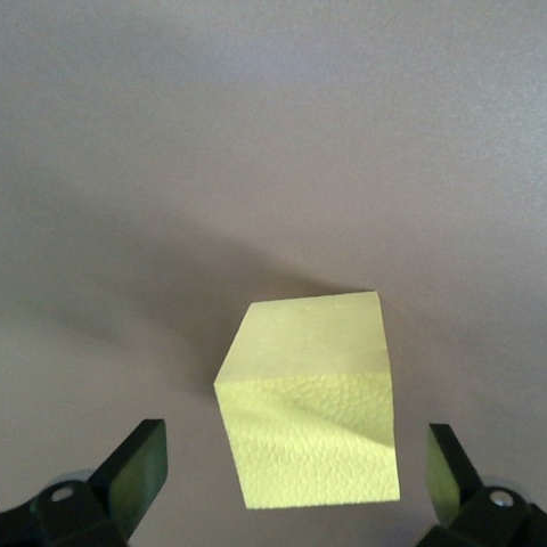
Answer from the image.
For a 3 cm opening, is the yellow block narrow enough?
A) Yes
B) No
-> B) No
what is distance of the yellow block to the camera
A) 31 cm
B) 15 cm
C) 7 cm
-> B) 15 cm
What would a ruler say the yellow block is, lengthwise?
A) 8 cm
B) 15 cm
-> A) 8 cm
